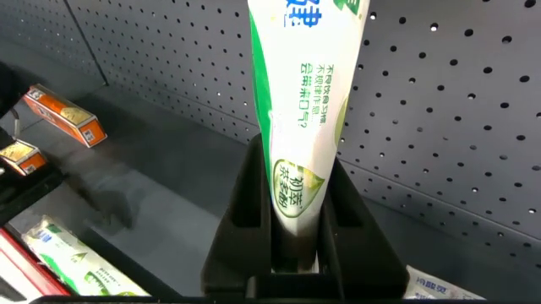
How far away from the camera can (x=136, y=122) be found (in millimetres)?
515

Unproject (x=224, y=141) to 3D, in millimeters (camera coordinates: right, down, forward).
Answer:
(-77, -17, 475)

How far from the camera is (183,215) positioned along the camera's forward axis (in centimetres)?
38.6

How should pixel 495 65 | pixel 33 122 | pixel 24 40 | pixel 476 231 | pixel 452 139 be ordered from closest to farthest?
1. pixel 495 65
2. pixel 452 139
3. pixel 476 231
4. pixel 33 122
5. pixel 24 40

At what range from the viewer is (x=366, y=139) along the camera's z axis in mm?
332

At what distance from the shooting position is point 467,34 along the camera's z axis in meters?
0.216

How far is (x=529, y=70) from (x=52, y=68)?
0.864 meters

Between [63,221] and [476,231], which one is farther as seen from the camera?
[63,221]

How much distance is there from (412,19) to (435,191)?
0.648ft

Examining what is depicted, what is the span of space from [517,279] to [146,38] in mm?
591

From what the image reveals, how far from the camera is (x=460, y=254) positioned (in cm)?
33.3

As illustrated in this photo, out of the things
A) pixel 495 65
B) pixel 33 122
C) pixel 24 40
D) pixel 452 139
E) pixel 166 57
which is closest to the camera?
pixel 495 65

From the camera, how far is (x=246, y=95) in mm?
398

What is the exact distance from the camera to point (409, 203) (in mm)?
356

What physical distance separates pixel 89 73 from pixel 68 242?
470mm

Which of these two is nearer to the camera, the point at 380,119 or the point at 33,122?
the point at 380,119

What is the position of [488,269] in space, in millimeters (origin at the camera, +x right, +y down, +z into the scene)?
(256, 139, 320)

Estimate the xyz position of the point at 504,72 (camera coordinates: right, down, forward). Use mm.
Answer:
(185, -62, 216)

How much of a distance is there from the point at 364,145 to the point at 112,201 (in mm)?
366

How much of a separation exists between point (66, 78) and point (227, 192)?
1.695 feet

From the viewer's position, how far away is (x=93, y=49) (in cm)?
55.0

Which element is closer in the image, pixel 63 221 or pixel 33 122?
pixel 63 221

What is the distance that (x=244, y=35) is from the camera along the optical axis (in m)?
0.333
